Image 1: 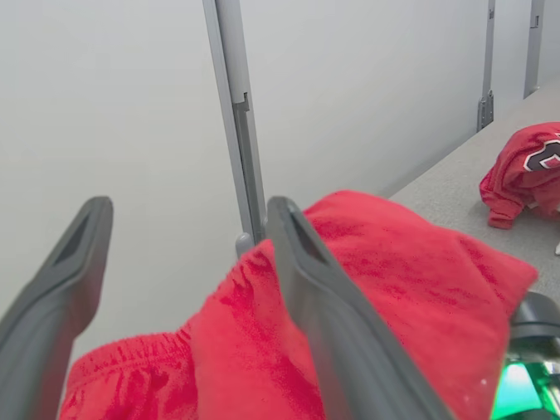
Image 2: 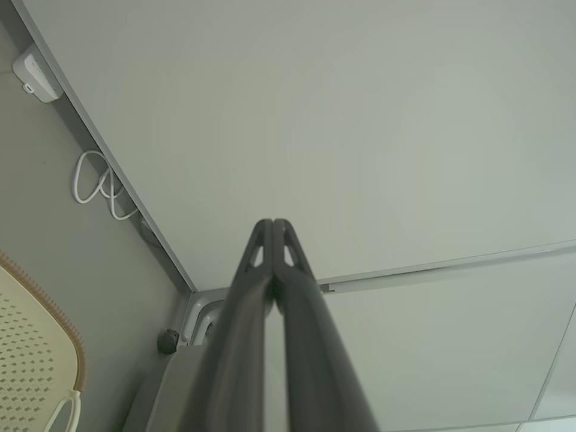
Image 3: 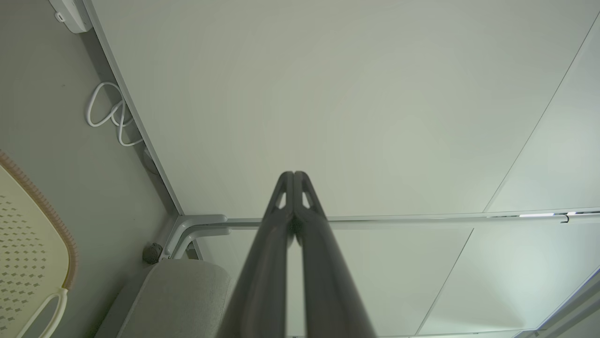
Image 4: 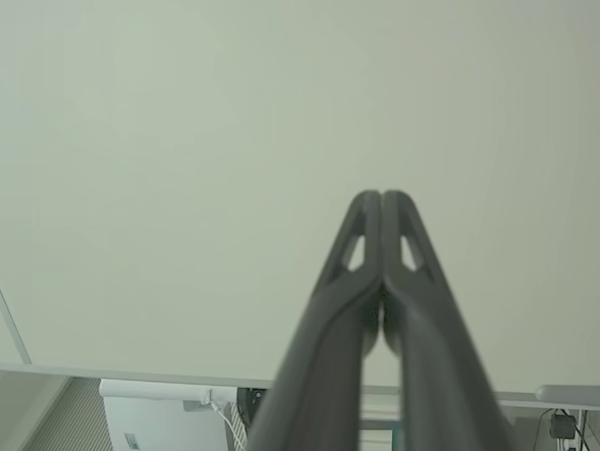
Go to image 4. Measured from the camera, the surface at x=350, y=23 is 62.8cm away.
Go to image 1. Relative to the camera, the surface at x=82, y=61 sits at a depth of 48.5cm.
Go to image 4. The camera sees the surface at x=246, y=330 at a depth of 96.5cm.
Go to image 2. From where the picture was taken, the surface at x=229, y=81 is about 57.4cm away.
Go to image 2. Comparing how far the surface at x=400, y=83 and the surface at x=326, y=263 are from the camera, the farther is the surface at x=326, y=263.
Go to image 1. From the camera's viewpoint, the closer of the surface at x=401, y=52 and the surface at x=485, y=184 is the surface at x=485, y=184.
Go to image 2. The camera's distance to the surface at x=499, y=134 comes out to 62.2cm.
